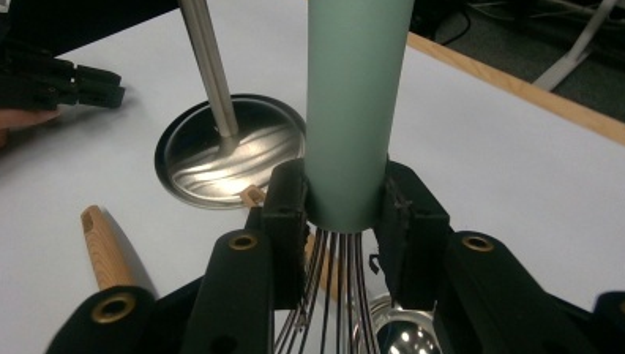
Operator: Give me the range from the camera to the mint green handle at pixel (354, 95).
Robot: About 0.079 m.
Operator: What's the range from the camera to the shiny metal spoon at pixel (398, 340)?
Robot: About 0.211 m.
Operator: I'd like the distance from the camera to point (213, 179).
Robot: About 0.301 m.
